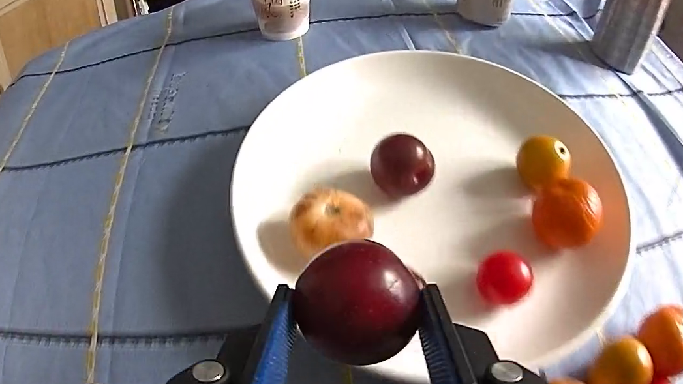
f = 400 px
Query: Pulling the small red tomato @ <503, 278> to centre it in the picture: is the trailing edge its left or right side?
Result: right
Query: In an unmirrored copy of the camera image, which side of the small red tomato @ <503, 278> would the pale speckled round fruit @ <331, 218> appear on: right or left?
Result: left
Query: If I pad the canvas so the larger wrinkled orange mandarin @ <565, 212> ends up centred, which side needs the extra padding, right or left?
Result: right
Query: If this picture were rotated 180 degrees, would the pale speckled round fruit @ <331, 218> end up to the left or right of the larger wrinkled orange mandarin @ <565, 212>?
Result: right
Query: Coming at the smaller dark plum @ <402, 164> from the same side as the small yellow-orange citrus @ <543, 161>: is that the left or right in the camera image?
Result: right
